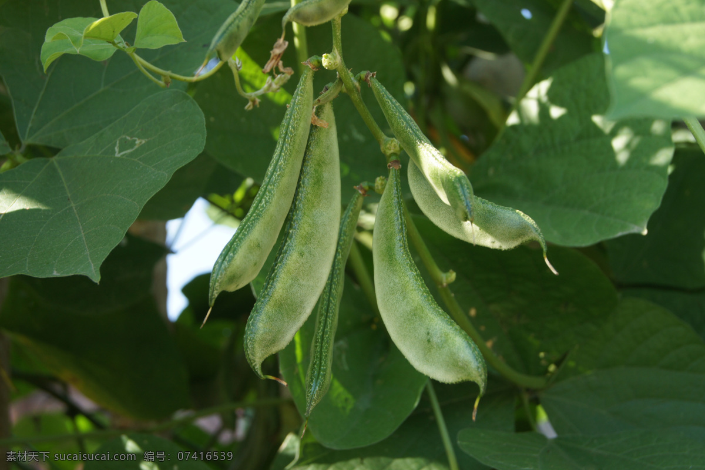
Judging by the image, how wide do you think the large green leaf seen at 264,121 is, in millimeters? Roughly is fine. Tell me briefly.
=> Around 93 millimetres, I'd say.
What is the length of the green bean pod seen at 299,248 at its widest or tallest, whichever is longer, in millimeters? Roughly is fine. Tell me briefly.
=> 87 millimetres end to end.
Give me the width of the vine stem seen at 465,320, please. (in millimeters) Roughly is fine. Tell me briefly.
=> About 4 millimetres across.
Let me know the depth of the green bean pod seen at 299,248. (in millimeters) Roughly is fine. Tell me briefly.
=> 260 millimetres, roughly.
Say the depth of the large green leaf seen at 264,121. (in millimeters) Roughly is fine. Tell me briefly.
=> 387 millimetres from the camera.
